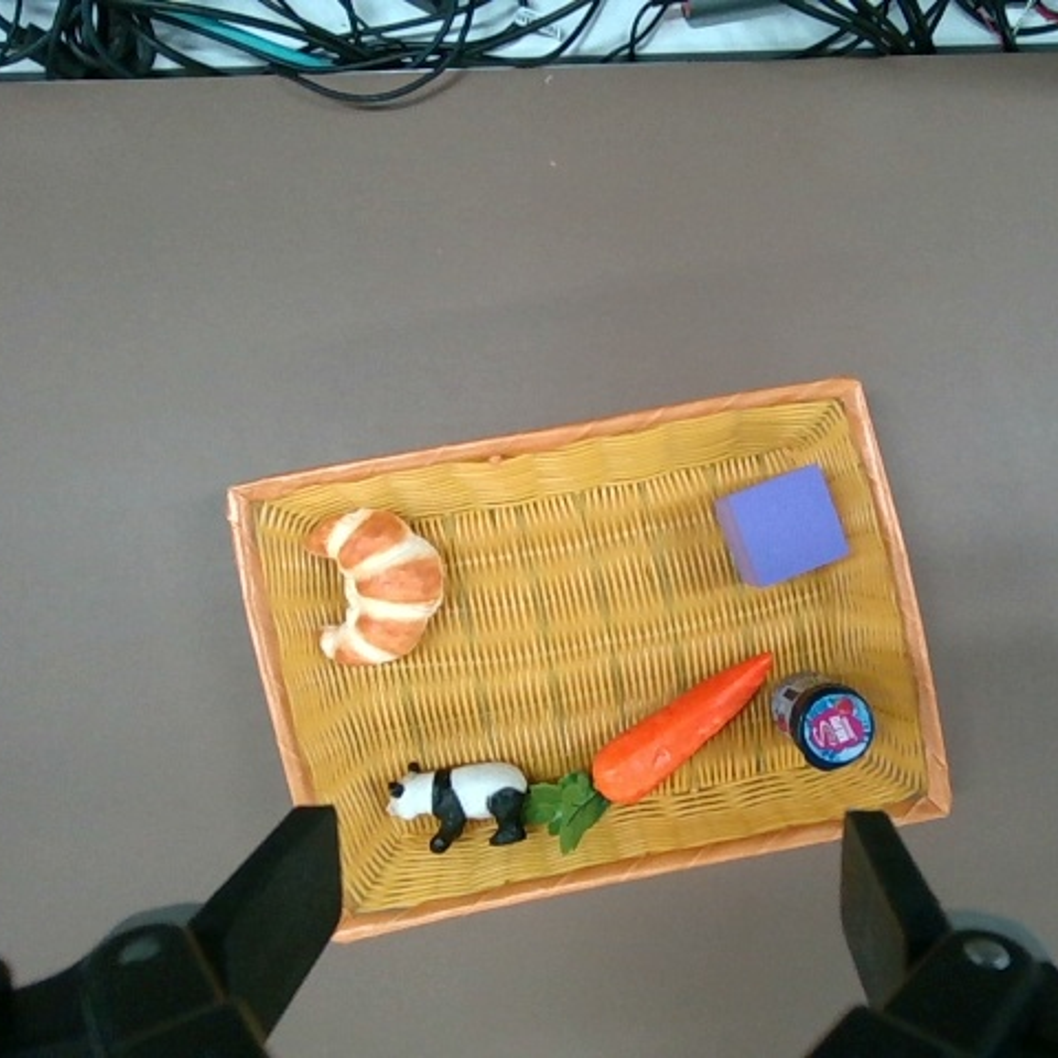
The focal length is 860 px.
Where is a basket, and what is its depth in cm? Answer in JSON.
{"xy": [600, 600], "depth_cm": 58.5}
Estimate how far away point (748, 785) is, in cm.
58.1
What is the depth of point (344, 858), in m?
0.532
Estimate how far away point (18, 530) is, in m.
0.566
